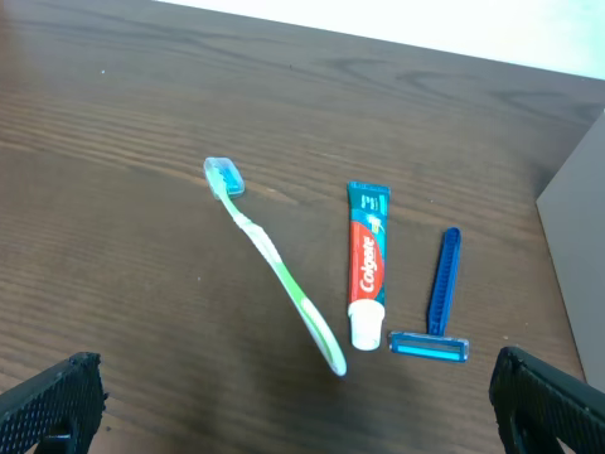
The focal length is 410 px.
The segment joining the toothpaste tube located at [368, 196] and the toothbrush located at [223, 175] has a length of 4.5 inches.
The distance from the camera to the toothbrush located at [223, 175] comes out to 12.5 inches.
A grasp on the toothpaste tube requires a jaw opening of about 0.8 inches.
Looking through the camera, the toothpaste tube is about 12.5 inches away.
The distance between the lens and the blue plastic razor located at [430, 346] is 9.5 inches.
